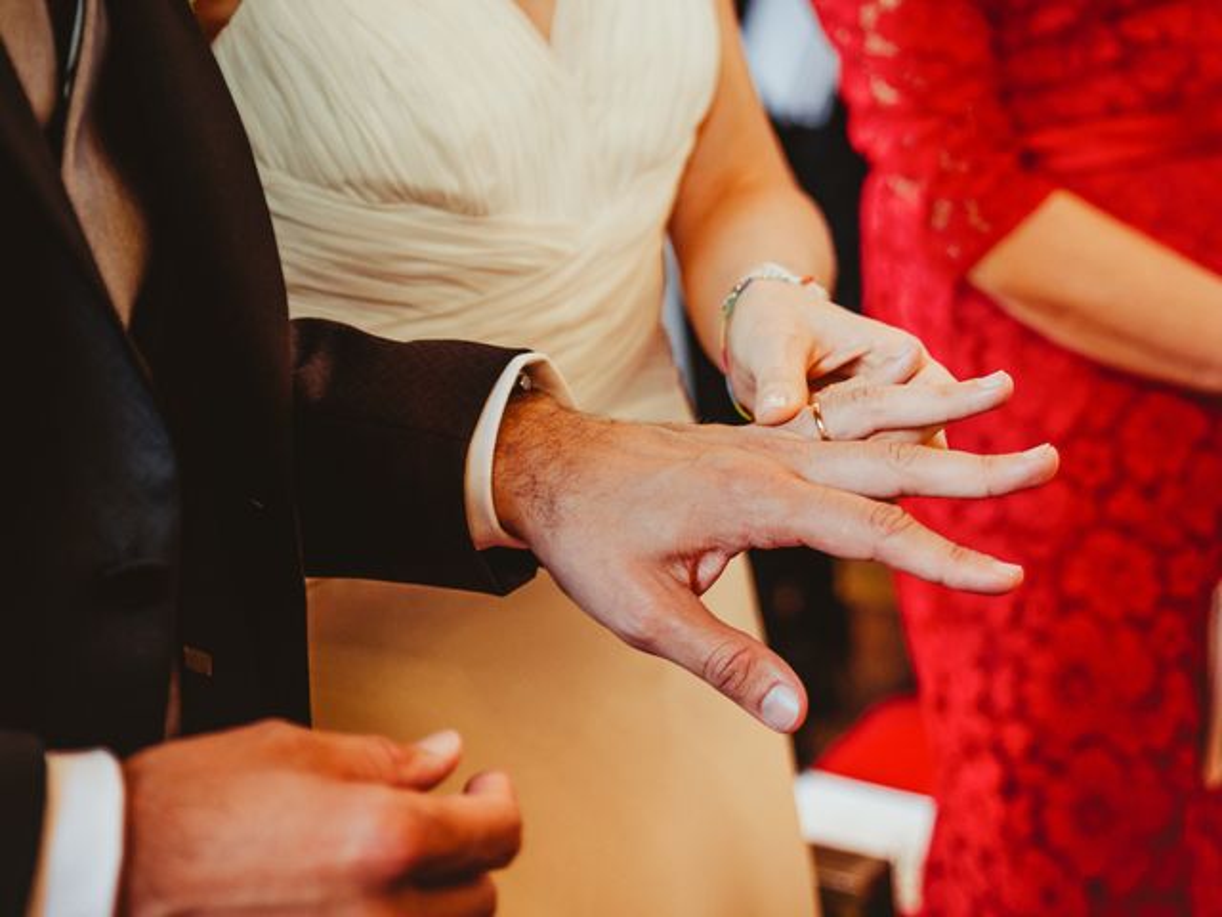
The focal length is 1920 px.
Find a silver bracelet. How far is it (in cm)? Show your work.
Pixel: (734, 302)
Edge pixels: (726, 392), (779, 264)
Apparent span = √((779 - 726)² + (392 - 264)²) = 139 px
Physical span ≈ 5.4 cm
Depth = focal length · physical span / apparent span = 1920 · 5.4 / 139 = 74.6 cm
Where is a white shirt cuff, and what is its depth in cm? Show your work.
Pixel: (487, 447)
Edge pixels: (472, 541), (531, 354)
Apparent span = √((531 - 472)² + (541 - 354)²) = 196 px
Physical span ≈ 6.8 cm
Depth = focal length · physical span / apparent span = 1920 · 6.8 / 196 = 66.6 cm
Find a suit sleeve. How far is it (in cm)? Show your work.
Pixel: (394, 457)
Edge pixels: (354, 329), (430, 583)
Apparent span = √((430 - 354)² + (583 - 329)²) = 265 px
Physical span ≈ 9.3 cm
Depth = focal length · physical span / apparent span = 1920 · 9.3 / 265 = 67.4 cm
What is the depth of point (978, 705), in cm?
99.9
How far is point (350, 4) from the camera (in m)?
0.698
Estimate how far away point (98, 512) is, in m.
0.592
